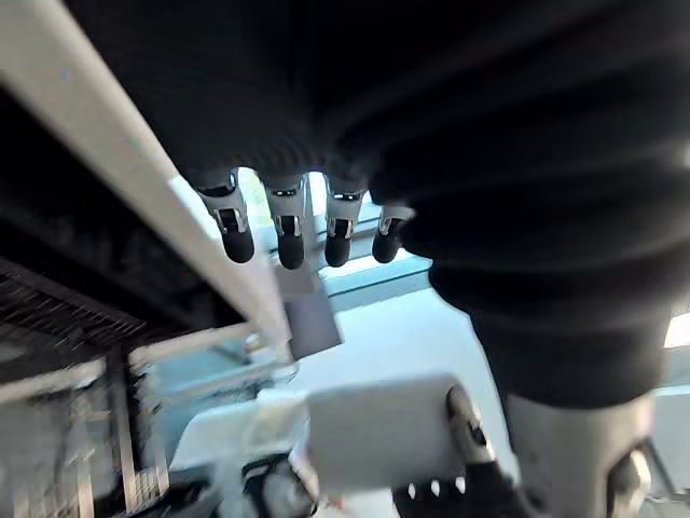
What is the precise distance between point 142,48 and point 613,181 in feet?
0.347

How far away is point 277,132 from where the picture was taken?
0.285 feet

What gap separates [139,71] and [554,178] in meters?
0.094

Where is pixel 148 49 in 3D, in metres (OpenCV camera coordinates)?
(-0.048, -0.050, 0.075)

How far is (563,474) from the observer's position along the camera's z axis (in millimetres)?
177

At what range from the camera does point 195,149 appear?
95mm

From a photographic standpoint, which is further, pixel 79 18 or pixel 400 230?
pixel 400 230

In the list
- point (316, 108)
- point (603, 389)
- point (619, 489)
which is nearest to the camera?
point (316, 108)

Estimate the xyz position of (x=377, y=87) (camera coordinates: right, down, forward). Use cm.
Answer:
(0.4, -3.3, 6.1)

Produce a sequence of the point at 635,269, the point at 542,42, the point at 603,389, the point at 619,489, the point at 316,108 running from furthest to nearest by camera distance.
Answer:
the point at 619,489, the point at 603,389, the point at 635,269, the point at 316,108, the point at 542,42

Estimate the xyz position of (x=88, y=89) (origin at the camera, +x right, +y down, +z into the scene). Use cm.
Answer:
(-13.0, -8.7, 15.9)

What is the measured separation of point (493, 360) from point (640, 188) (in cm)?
11.6

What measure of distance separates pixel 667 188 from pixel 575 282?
0.122 feet

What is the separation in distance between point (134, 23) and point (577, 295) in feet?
0.439

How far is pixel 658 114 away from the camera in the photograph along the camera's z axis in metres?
0.058

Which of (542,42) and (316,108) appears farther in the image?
(316,108)

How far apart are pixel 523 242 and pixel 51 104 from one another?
0.215 m

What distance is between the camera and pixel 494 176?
7.7cm

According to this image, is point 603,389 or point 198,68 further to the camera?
point 603,389

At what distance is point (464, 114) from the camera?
6.8cm

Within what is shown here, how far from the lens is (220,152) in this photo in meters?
0.095

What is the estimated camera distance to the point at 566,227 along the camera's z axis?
0.086m

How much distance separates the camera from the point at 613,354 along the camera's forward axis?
4.98 inches
